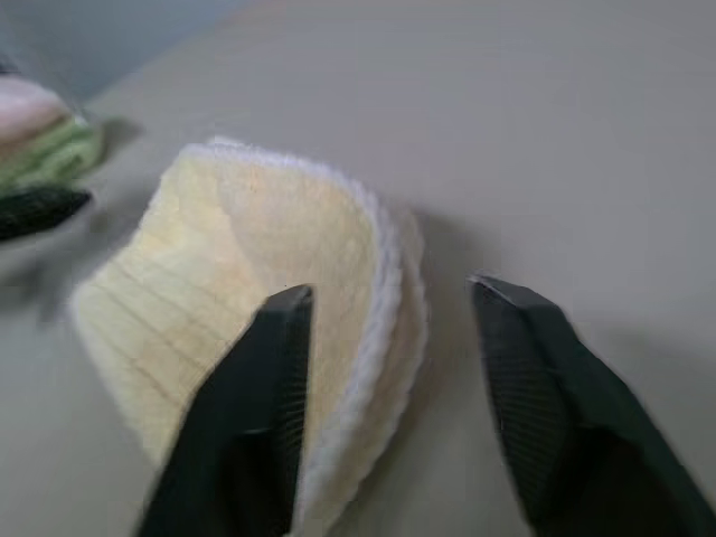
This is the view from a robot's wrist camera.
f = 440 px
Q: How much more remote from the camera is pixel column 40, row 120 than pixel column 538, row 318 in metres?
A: 0.346 meters
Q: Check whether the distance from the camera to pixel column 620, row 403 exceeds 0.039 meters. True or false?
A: true
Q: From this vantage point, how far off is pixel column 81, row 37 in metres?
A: 0.913 meters
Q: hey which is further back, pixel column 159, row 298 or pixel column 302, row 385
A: pixel column 159, row 298
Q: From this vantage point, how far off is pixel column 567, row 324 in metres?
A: 0.074 meters
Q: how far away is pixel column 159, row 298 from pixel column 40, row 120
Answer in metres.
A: 0.332 meters
